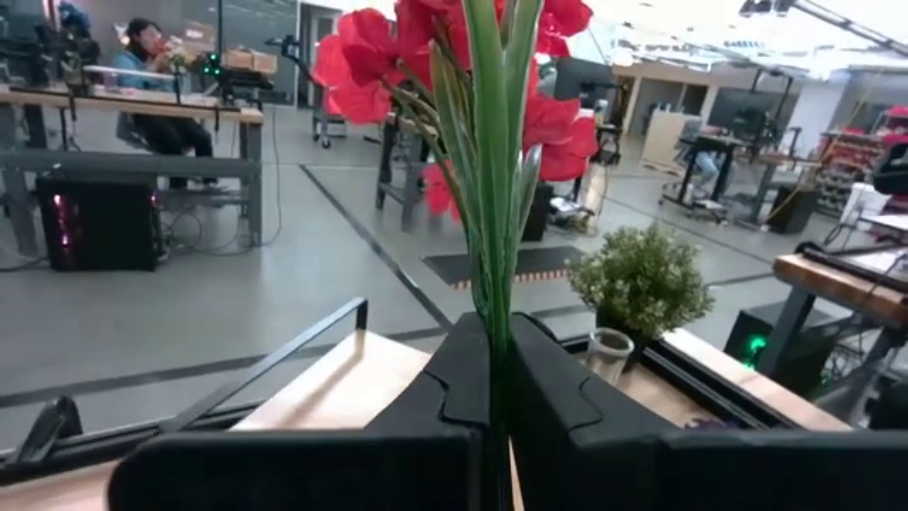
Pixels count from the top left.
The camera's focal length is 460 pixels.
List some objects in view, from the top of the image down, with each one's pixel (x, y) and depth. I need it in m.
- black monitor: [588, 81], 4.180 m
- wooden workbench: [125, 100], 2.405 m
- black computer tower: [88, 226], 2.262 m
- black floor mat: [532, 264], 3.430 m
- green potted plant: [644, 284], 0.606 m
- wooden workbench: [854, 293], 1.301 m
- clear glass cup: [609, 349], 0.479 m
- black computer tower: [800, 366], 1.806 m
- wooden workbench: [346, 388], 0.344 m

